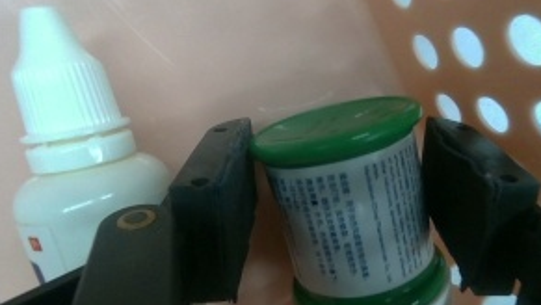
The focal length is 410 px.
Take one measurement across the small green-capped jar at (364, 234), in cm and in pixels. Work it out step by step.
Real size ≈ 3.1 cm
Edges: (289, 250), (427, 222)
Size in the image = √((427 − 289)² + (250 − 222)²) = 141 px
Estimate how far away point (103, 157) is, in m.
0.079
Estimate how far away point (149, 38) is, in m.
0.096
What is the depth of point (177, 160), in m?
0.105
